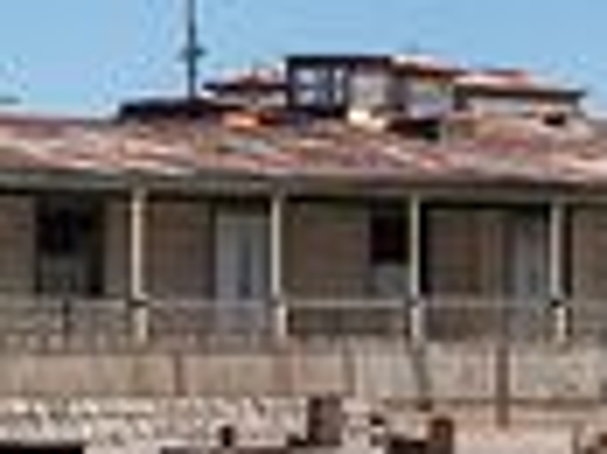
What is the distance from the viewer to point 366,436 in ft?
145

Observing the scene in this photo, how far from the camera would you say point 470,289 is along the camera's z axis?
5110 cm

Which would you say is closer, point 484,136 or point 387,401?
point 387,401

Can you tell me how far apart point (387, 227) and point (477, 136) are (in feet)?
25.0

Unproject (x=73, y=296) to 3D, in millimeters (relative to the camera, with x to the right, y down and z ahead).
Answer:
(-2251, 683, 47672)

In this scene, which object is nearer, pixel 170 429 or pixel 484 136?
pixel 170 429

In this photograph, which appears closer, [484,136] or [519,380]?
[519,380]

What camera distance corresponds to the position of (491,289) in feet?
168

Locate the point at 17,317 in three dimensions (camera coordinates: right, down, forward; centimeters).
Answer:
(-269, 85, 4593)

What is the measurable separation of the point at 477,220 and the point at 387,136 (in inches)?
239

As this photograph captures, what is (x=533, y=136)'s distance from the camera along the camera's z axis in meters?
59.6

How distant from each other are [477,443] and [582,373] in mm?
3971

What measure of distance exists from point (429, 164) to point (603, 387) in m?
3.39

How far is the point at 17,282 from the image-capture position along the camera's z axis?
47.5 m

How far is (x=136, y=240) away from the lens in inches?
1761

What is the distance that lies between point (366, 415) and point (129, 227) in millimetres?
3996

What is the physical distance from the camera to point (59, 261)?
4799 centimetres

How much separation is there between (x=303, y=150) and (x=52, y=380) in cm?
741

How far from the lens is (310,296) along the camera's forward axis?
49.8 metres

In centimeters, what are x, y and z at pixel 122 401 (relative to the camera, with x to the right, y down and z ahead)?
(-165, 158, 4422)

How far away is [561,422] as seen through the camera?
155 feet
